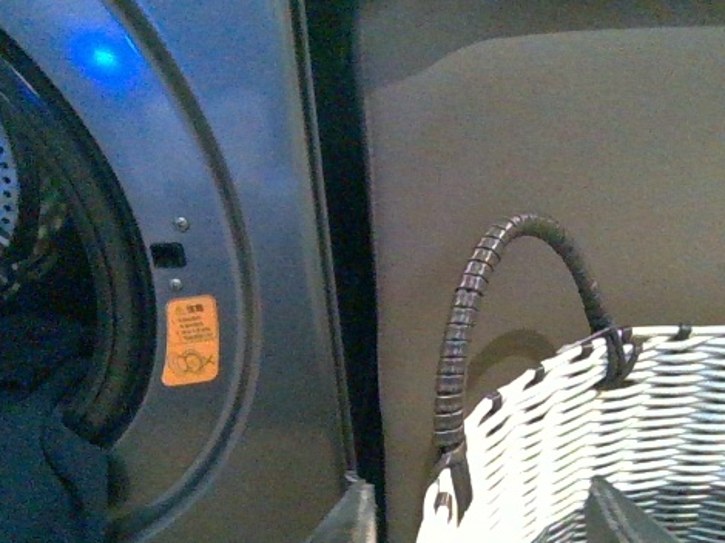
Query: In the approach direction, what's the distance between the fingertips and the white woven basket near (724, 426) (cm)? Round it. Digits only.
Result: 24
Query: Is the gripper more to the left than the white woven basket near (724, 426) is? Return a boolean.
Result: true
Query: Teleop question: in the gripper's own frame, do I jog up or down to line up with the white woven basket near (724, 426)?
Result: down
